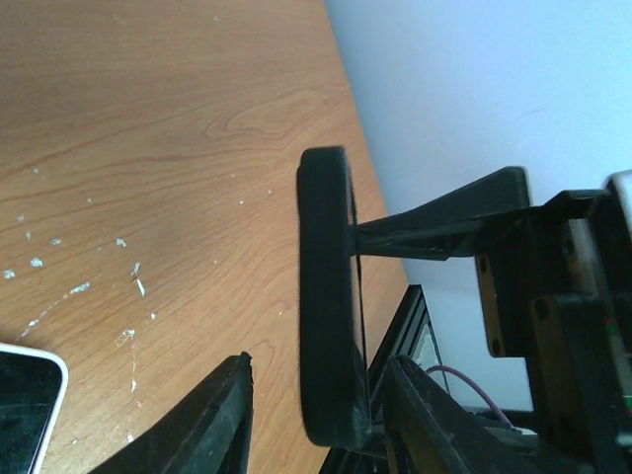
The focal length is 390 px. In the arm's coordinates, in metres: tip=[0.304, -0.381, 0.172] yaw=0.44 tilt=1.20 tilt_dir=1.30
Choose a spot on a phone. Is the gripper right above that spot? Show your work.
Phone: pixel (34, 375)
Where the gripper would land: (31, 377)
Offset right in the image ≈ 0.002 m
Offset up in the image ≈ 0.001 m
Image right, in the arm's axes = (cos(yaw), sin(yaw)) = (cos(0.44), sin(0.44)) = (0.905, 0.426)
Image up, in the arm's axes = (-sin(yaw), cos(yaw)) = (-0.426, 0.905)
Move = offset right · image right + offset up · image up = 0.002 · (0.905, 0.426) + 0.001 · (-0.426, 0.905) = (0.001, 0.002) m
Target = tip + move = (0.304, -0.381) + (0.001, 0.002) = (0.305, -0.379) m
Length of the move = √(0.001² + 0.002²) = 0.002 m
Lined up (within 0.02 m)? 0.002 < 0.02, so yes
